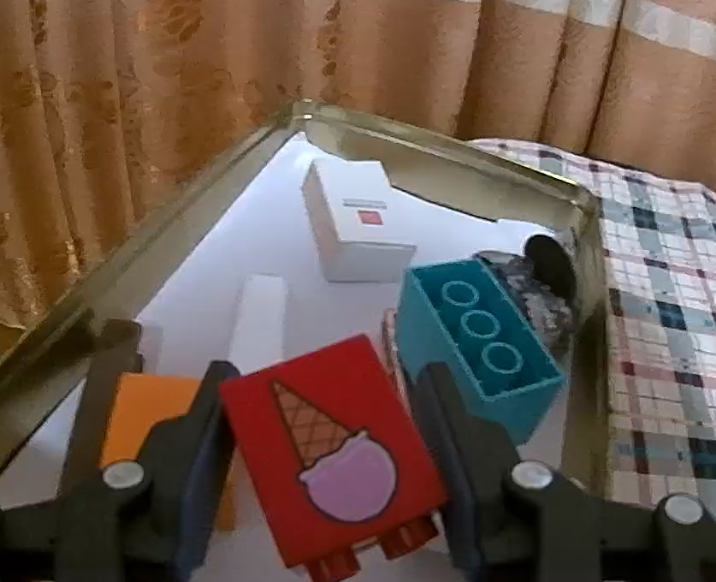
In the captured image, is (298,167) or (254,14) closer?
(298,167)

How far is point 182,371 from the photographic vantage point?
20.5 centimetres

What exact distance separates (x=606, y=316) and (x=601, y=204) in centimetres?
20.1

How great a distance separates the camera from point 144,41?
475mm

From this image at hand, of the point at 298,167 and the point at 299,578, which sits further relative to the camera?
the point at 298,167

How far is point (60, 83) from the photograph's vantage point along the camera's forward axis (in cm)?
53.1

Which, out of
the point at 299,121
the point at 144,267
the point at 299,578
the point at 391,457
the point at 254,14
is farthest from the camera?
the point at 254,14

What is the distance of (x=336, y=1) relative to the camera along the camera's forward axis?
42.1 centimetres

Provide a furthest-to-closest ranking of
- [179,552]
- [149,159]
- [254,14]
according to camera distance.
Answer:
[149,159] > [254,14] > [179,552]

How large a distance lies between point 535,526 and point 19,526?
81mm

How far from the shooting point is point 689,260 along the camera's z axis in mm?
332

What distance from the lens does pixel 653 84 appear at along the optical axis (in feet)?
1.32

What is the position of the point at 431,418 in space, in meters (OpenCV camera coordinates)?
(0.015, 0.025, 0.100)

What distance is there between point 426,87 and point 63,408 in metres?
0.42

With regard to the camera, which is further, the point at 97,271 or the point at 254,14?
the point at 254,14

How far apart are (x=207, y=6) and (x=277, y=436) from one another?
1.801 feet

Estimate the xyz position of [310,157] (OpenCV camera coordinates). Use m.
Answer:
(-0.030, -0.084, 0.323)

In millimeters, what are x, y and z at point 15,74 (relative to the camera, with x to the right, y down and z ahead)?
(-495, -305, 592)

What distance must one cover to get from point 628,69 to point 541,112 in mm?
99

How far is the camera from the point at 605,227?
35.1cm

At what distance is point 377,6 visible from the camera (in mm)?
470

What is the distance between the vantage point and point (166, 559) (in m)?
0.07

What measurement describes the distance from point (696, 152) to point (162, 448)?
529 millimetres
